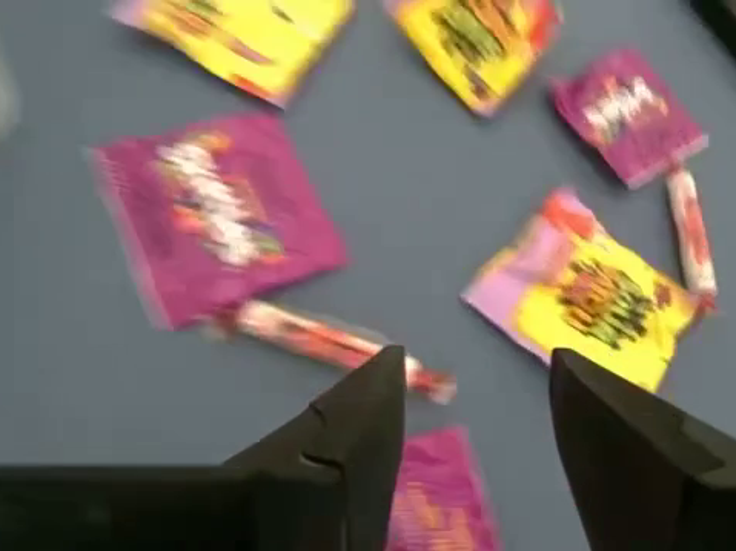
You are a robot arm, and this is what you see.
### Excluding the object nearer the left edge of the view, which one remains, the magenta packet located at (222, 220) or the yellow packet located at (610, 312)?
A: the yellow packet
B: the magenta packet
A

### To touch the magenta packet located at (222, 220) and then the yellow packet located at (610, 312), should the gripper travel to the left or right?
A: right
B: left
A

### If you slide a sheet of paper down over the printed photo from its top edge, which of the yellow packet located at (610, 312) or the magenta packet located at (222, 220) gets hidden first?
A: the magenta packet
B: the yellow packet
A

